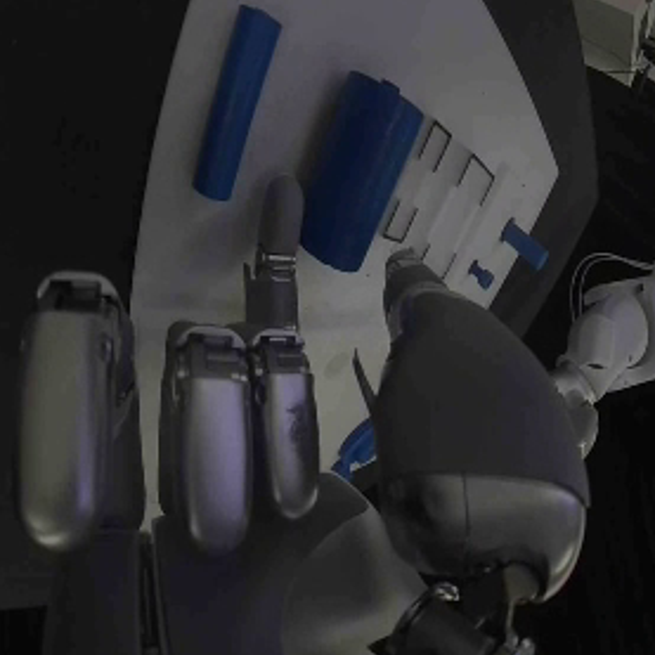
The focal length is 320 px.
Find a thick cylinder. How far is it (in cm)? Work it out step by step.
Position in the image: (358, 164)
Edges: (316, 156), (392, 188)
Size in the image = √((392 − 316)² + (188 − 156)²) = 82 px
True size ≈ 3.1 cm
Depth = focal length × true size ÷ size in the image = 320 × 3.1 ÷ 82 = 12.1 cm
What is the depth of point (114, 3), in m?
0.067
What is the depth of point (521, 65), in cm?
17.5
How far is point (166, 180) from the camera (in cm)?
10.3
